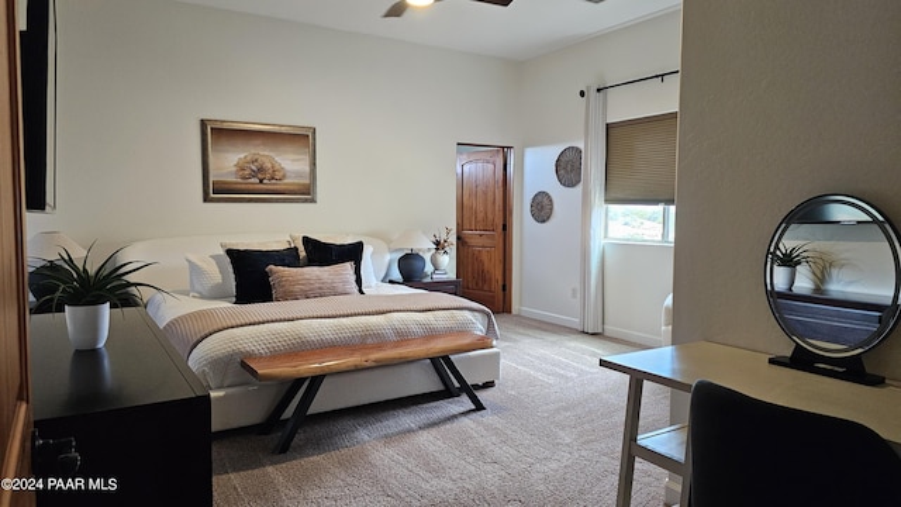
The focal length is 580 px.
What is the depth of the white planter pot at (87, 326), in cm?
161.7
